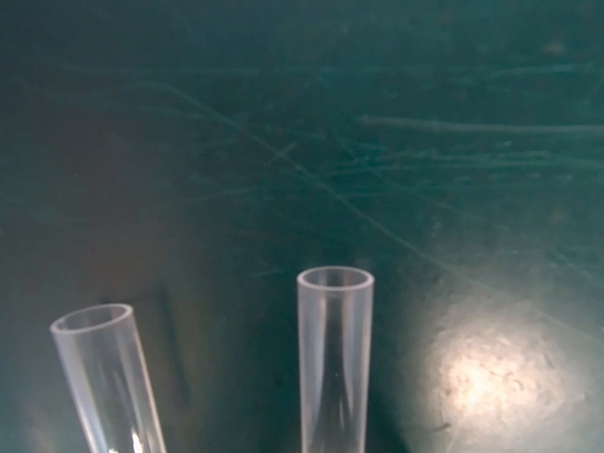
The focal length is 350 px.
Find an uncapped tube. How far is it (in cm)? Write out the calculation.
Location: (336, 375)
Opposite edges: (300, 416), (367, 416)
Size in pixels = 367 - 300 = 67 px
Actual size ≈ 1.6 cm
Depth = focal length * actual size / size in pixels = 350 * 1.6 / 67 = 8.4 cm
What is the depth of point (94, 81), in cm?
6.9
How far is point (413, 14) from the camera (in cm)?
6.2
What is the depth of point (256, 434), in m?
0.09
